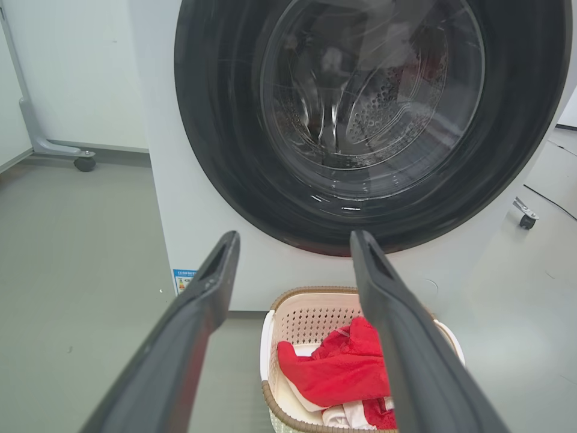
depth from camera for the spot at (318, 70) Answer: ~41.6 centimeters
The spot at (152, 302) from the spot at (59, 300), distance? Answer: ~19.6 centimeters
Give me the depth of the spot at (113, 345). Answer: ~56.1 centimeters
